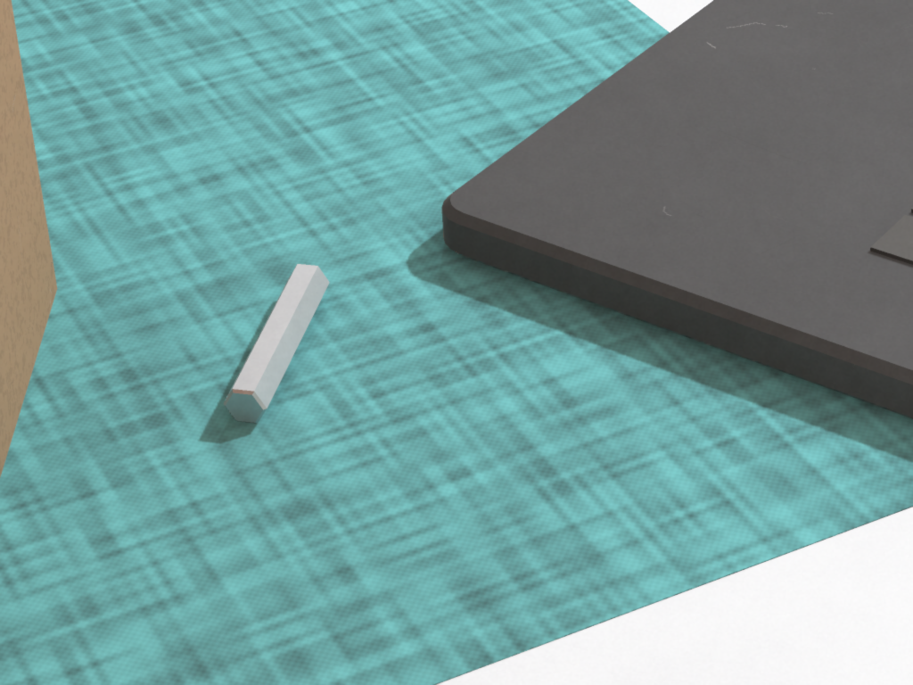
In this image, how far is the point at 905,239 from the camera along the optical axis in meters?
0.541

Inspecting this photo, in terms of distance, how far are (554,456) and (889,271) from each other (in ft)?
0.290

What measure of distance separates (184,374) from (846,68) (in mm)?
188

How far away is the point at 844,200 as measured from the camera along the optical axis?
21.93 inches

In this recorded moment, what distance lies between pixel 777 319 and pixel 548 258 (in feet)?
0.186

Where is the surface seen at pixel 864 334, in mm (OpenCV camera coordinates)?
(85, -2, 513)

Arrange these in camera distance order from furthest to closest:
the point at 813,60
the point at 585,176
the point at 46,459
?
the point at 813,60, the point at 585,176, the point at 46,459

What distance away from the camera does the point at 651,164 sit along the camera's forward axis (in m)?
0.574

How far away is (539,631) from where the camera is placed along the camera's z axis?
1.504 ft

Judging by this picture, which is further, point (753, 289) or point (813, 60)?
point (813, 60)

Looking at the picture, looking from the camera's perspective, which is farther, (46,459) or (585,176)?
(585,176)

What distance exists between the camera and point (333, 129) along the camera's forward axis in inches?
24.31

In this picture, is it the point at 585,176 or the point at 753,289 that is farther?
the point at 585,176

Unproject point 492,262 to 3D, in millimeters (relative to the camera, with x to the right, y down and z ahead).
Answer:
(8, -18, 558)

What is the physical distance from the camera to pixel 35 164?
1.776 ft

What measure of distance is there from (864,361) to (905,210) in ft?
0.194

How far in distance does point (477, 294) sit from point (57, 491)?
10.9 centimetres

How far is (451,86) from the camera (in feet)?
2.079

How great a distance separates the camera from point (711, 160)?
0.574 meters

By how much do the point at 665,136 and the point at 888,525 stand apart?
0.453ft

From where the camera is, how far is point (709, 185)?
56.5 centimetres

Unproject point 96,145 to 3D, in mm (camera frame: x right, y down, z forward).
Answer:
(-90, -49, 616)

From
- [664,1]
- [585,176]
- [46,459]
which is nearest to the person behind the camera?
[46,459]
